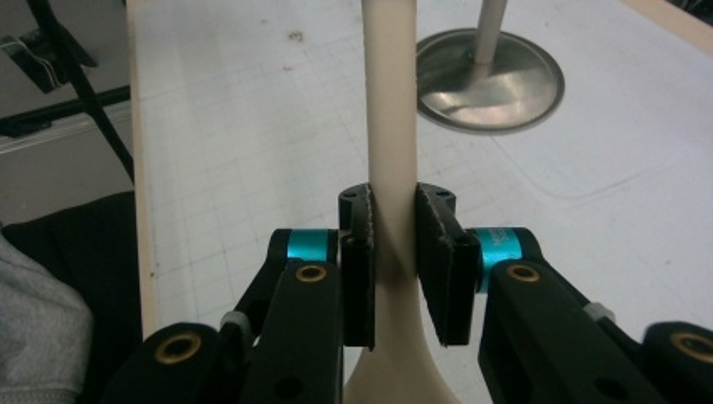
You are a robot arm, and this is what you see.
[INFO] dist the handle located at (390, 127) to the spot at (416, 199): 2 cm
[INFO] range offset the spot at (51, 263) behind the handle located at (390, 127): 24 cm
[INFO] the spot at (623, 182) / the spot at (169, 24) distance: 49 cm
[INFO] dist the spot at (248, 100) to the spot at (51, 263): 23 cm
